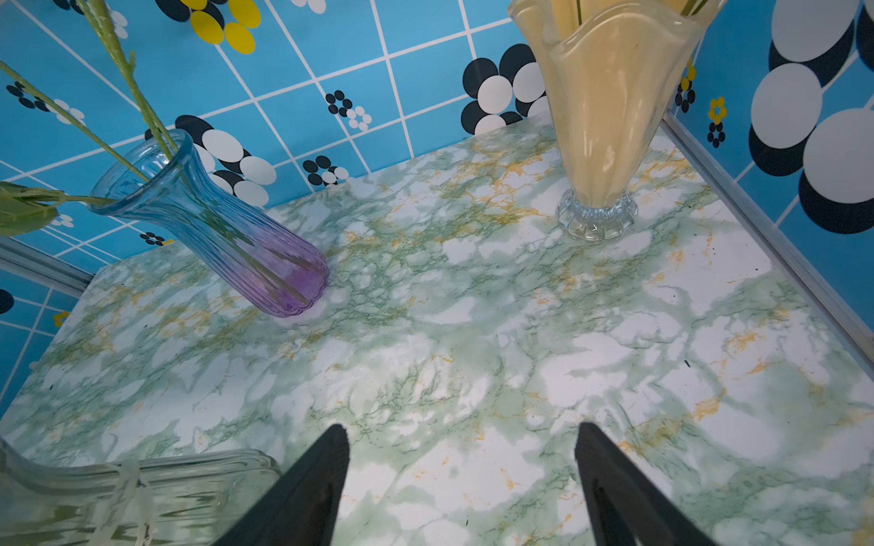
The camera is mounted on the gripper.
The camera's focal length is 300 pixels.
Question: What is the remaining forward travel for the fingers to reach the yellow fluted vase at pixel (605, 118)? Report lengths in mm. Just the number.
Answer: 205

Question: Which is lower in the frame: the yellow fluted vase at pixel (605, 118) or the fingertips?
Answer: the fingertips

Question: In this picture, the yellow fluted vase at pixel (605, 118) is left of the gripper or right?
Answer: right

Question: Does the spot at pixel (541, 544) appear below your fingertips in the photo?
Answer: yes

